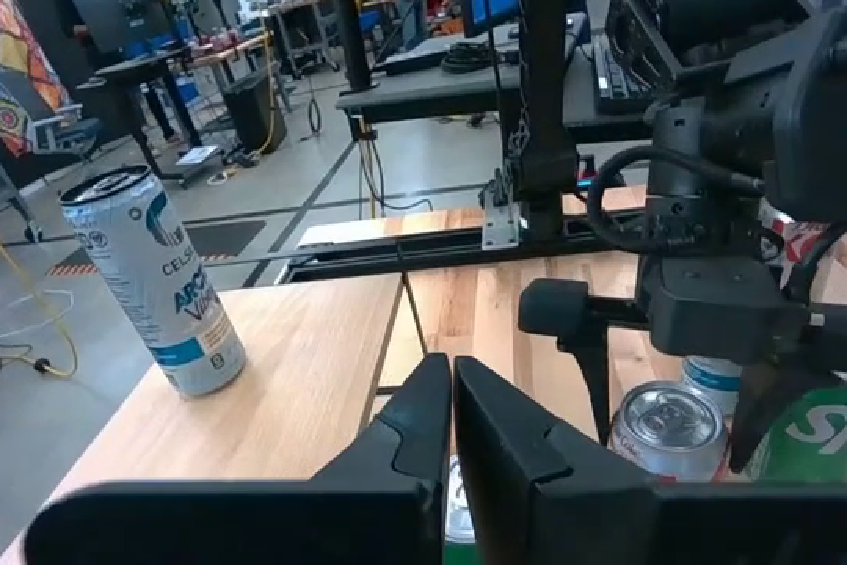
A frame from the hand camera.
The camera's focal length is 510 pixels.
If the robot picked up the tall can @ (123, 218), it would carry it to the green can @ (813, 446) by moving it to the right in the frame.
The way the green can @ (813, 446) must go, vertically in the frame, to land at the tall can @ (123, 218) is up.
